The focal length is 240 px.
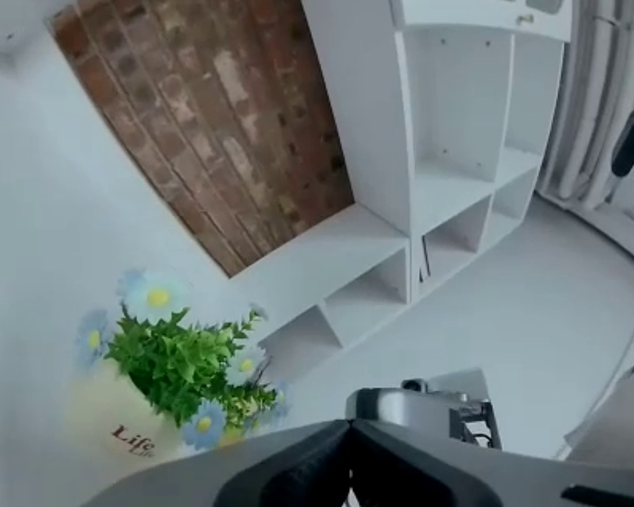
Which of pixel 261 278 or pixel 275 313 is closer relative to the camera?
pixel 275 313

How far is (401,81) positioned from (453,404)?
1.380ft

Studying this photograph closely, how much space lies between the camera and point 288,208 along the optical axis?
720 millimetres

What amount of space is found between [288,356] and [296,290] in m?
0.309

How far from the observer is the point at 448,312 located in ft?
3.086

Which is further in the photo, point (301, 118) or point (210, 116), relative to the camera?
point (301, 118)

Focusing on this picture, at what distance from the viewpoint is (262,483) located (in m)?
0.047

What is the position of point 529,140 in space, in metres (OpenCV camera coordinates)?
(0.729, -0.446, 0.649)

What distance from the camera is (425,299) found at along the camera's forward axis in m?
1.020

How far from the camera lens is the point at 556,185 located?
1.071 meters

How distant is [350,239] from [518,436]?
92.8 cm

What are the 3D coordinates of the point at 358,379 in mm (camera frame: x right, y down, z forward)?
(161, 507, 870)

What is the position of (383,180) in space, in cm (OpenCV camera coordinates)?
(14.5, -16.7, 52.5)

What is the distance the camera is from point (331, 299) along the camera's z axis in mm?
821

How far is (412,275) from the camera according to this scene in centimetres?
63.5

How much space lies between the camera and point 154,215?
48.2 centimetres

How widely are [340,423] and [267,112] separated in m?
0.639

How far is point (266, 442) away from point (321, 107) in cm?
69.9

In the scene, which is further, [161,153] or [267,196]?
[267,196]

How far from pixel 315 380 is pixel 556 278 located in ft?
4.242

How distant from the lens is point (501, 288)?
0.929 m
